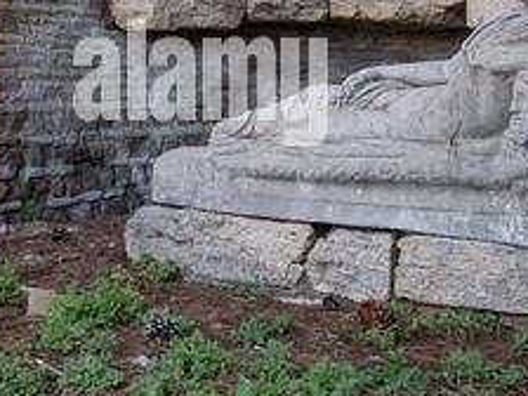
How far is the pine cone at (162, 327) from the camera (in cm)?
369.9
